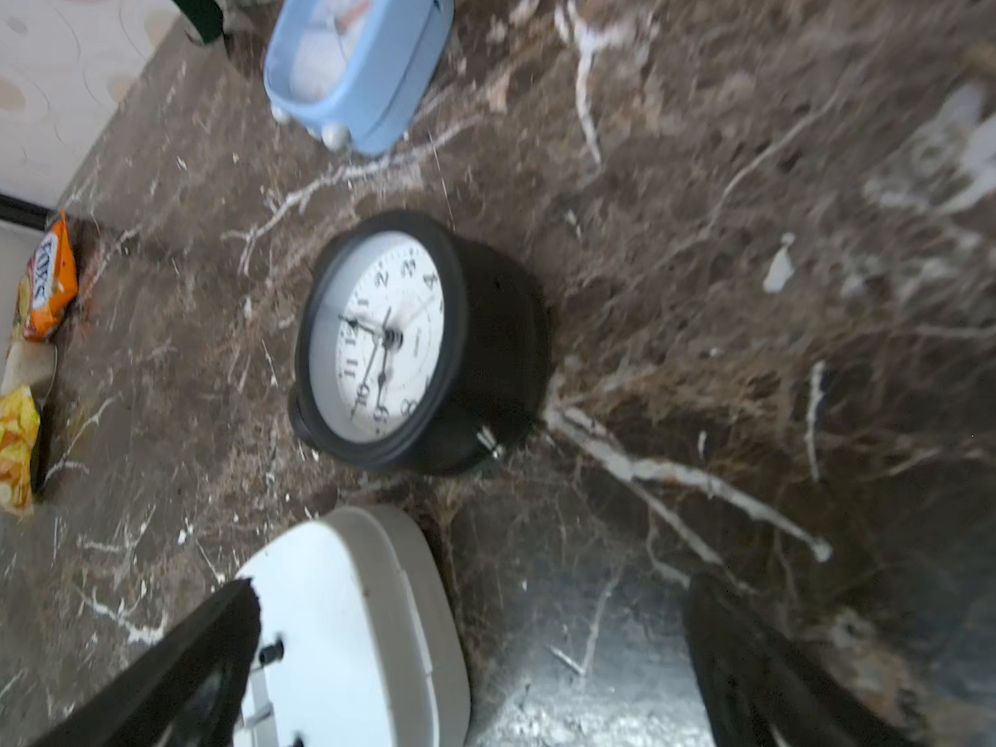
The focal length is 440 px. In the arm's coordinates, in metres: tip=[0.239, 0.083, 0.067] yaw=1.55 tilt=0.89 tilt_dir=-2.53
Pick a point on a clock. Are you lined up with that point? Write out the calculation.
Clock: at (390, 394)
Spot straight below the gripper: (580, 553)
Offset right in the picture ≈ -0.048 m
Offset up in the picture ≈ 0.047 m
Picture right, in the arm's axes = (cos(yaw), sin(yaw)) = (cos(1.55), sin(1.55)) = (0.021, 1.000)
Picture up, in the arm's axes = (-sin(yaw), cos(yaw)) = (-1.000, 0.021)
Move = offset right * picture right + offset up * picture up = -0.048 * (0.021, 1.000) + 0.047 * (-1.000, 0.021) = (-0.048, -0.047) m
Goal = tip + move = (0.239, 0.083) + (-0.048, -0.047) = (0.191, 0.036) m
Distance to move = sqrt((-0.048)^2 + (-0.047)^2) = 0.067 m
Lined up (within 0.02 m)? 0.067 >= 0.02, so no
